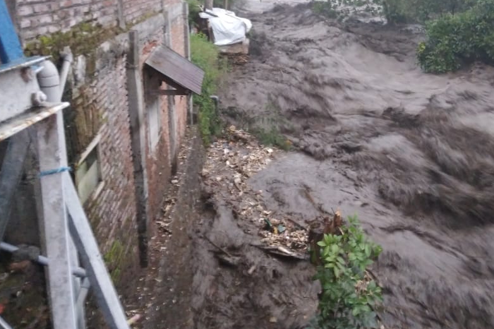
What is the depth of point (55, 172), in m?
2.020
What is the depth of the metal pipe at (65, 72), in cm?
300.6
